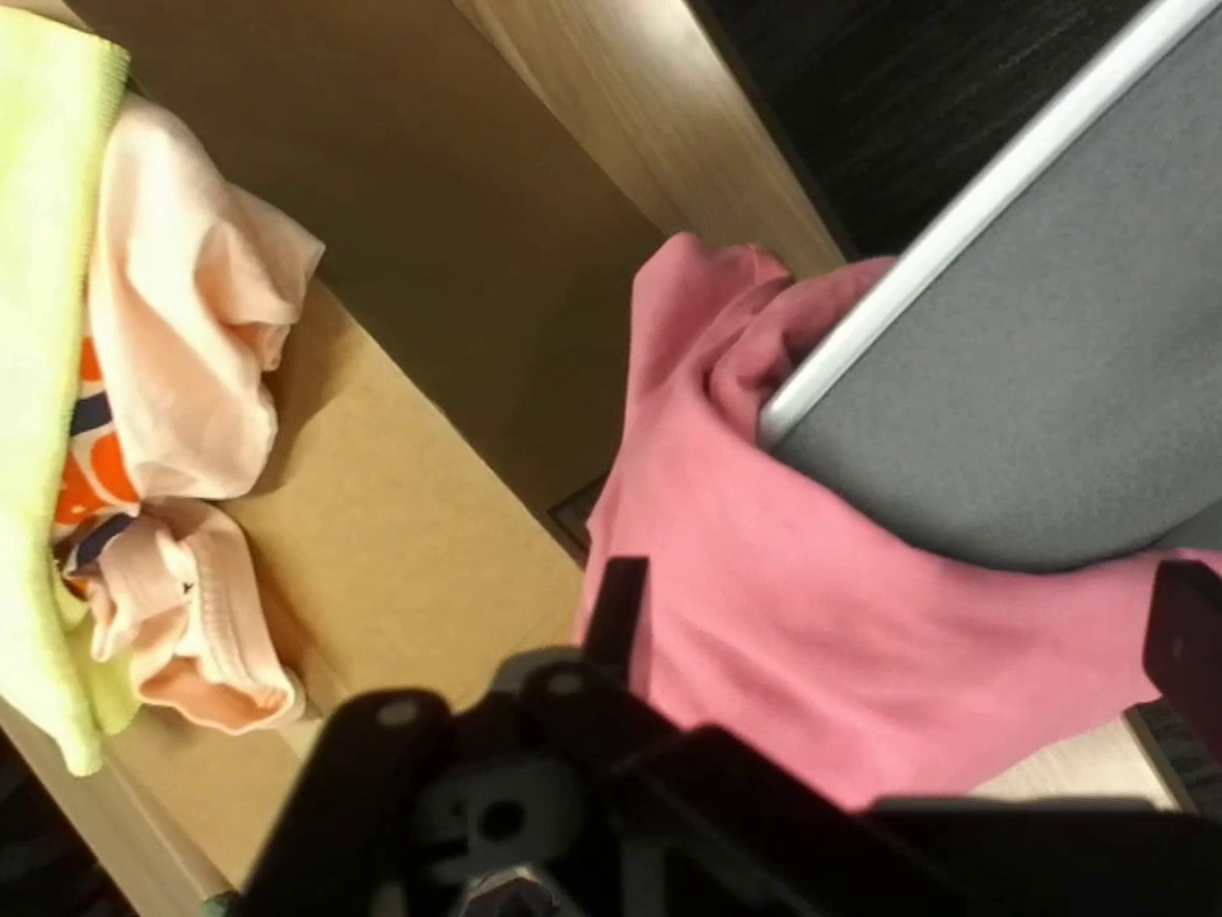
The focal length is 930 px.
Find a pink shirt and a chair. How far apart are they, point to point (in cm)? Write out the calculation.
Pink shirt: at (825, 559), depth ≈ 19.9 cm
Chair: at (1054, 357), depth ≈ 17.9 cm
Gap in the image plane ≈ 5.9 cm
Depth gap = 19.9 − 17.9 = 2.0 cm
Total distance = √(gap in the image plane² + depth gap²) = √(5.9² + 2.0²) = 6.2 cm
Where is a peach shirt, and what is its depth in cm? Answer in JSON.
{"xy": [183, 330], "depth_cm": 33.0}
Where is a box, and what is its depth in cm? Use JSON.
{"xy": [404, 536], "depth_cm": 37.8}
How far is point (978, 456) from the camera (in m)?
0.191
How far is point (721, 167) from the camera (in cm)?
55.1
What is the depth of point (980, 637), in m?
0.208
